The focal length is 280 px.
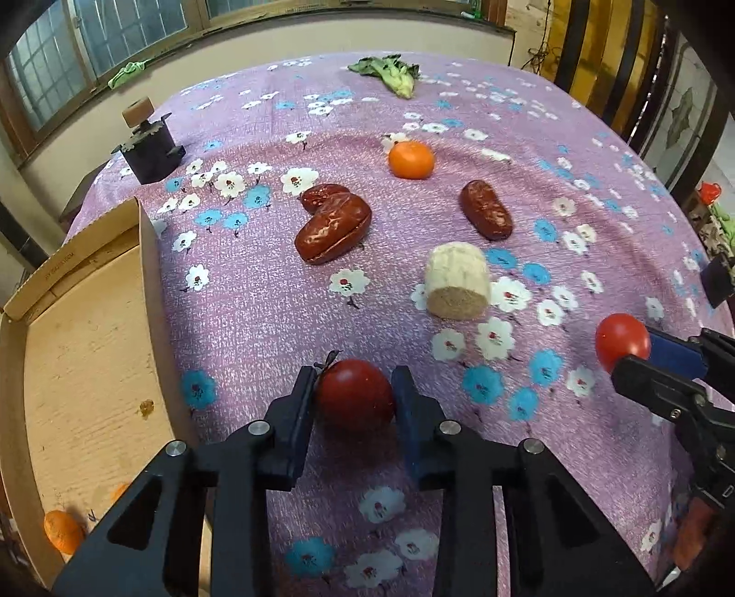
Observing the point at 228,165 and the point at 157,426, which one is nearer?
the point at 157,426

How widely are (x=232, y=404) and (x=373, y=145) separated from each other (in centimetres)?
20.8

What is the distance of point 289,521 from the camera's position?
3.79 inches

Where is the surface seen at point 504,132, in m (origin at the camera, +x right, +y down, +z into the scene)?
(0.168, -0.188, 0.242)

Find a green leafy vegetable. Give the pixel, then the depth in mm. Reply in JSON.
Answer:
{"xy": [391, 74], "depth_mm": 292}

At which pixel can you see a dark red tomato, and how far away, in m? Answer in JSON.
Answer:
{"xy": [354, 394], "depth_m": 0.099}

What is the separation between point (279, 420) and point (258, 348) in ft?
0.209

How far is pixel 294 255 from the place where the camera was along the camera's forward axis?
0.167 meters

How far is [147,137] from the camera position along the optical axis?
0.616 feet

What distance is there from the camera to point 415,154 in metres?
0.179

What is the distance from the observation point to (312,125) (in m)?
0.249

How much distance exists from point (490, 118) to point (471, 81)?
16.9cm

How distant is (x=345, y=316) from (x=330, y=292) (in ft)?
0.053

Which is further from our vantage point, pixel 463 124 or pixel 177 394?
pixel 463 124

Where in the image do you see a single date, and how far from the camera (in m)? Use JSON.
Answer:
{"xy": [486, 209], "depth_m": 0.155}

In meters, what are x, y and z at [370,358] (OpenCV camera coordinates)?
(0.008, 0.027, 0.134)

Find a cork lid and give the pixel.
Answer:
(138, 112)

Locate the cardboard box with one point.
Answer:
[92, 331]

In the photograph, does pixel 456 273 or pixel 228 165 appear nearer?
pixel 456 273

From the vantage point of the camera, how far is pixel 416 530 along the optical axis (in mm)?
92

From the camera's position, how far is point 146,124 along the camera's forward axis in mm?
193

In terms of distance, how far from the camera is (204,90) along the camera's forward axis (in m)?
0.378

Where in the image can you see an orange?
[62,530]
